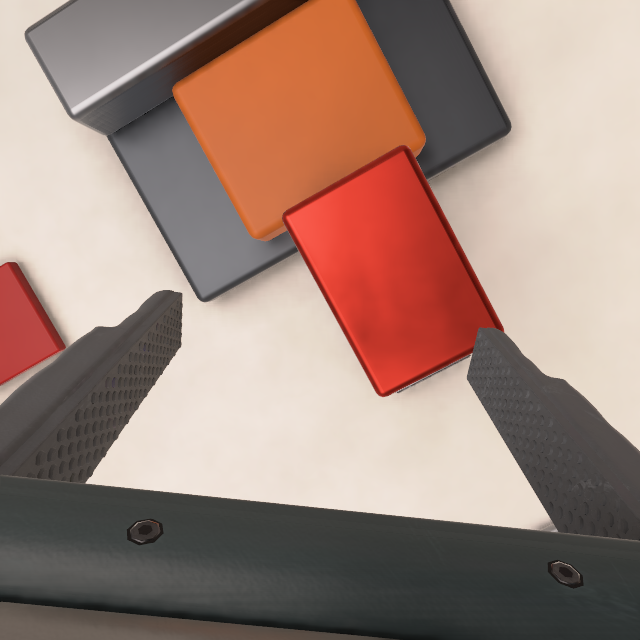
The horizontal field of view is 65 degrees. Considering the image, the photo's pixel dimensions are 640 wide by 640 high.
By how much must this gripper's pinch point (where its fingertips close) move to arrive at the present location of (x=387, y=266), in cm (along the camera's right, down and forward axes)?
(3.3, -3.6, 6.5)

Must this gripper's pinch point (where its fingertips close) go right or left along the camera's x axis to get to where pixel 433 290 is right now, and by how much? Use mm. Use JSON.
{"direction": "right", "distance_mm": 58}

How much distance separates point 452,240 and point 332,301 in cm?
7.3

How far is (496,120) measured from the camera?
0.43m

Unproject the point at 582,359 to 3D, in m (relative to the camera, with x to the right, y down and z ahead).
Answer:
(0.248, 0.037, 0.473)

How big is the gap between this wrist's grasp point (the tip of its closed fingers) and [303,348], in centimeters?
28.4

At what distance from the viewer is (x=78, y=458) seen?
120 mm

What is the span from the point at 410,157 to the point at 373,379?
4.82 inches

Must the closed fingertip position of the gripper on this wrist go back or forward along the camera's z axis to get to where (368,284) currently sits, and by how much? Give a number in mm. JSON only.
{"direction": "forward", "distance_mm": 67}

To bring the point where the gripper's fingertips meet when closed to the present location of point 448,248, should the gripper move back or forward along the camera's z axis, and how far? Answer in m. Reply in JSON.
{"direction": "forward", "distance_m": 0.062}

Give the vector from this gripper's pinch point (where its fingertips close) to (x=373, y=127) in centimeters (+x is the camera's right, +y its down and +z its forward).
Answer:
(3.8, -15.5, 17.8)

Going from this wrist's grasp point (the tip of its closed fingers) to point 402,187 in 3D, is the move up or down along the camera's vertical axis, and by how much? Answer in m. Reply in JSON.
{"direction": "up", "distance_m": 0.078}

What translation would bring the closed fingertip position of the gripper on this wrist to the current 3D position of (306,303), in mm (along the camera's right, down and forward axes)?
(-17, -23, 277)

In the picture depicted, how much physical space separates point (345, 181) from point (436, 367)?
0.11 meters

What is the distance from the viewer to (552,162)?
45.5cm

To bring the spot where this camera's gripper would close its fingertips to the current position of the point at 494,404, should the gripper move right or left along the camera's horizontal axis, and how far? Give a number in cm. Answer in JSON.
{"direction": "right", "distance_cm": 5.9}

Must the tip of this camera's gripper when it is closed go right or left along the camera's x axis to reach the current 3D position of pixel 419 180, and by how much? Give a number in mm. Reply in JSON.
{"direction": "right", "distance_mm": 50}

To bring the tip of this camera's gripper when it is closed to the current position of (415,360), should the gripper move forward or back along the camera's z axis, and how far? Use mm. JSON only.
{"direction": "forward", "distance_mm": 70}

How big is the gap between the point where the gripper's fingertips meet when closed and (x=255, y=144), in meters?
0.24

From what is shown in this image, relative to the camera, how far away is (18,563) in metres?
0.06
